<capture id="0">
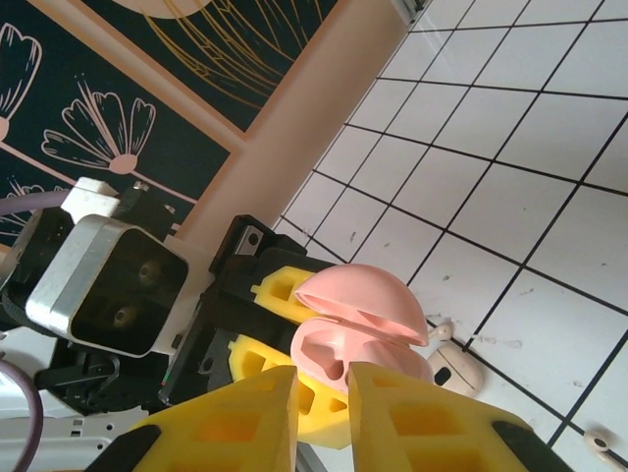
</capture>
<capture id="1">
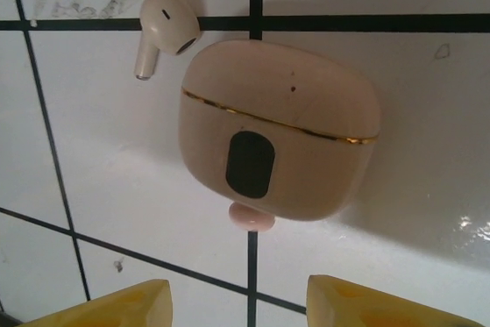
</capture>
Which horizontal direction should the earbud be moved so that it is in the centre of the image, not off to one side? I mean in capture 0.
Left.
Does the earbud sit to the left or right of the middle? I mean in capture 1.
Left.
